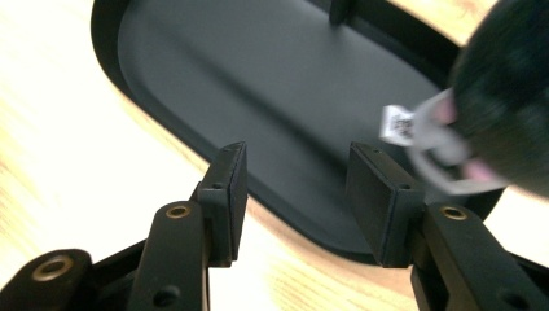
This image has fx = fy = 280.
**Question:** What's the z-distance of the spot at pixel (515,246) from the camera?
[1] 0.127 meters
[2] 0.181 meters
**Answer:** [2]

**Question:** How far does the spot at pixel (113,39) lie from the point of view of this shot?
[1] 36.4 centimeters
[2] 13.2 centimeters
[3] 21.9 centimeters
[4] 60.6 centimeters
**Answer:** [3]

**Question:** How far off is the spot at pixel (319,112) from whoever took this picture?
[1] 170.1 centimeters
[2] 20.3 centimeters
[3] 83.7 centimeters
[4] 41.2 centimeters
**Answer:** [2]

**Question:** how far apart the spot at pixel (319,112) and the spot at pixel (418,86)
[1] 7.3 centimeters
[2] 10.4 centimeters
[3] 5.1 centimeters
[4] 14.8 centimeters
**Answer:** [1]

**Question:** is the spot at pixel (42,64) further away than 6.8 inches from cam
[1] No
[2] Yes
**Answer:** [2]

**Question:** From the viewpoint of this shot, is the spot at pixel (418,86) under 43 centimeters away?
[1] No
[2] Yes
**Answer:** [2]

